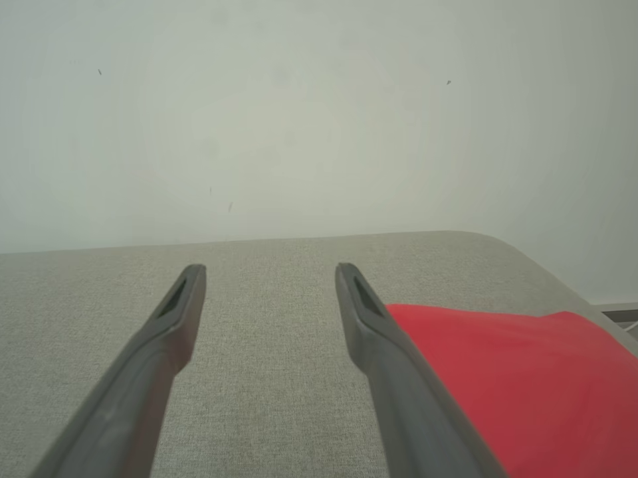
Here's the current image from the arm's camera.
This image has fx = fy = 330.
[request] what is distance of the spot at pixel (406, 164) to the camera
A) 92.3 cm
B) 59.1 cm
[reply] B
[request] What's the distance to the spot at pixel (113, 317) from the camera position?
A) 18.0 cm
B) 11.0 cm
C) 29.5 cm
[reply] C
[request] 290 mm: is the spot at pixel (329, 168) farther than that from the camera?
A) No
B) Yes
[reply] B
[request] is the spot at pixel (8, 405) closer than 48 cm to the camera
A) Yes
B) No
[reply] A
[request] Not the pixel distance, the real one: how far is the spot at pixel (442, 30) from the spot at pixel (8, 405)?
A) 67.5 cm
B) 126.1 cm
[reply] A
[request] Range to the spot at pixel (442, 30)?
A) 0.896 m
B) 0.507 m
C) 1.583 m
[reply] B
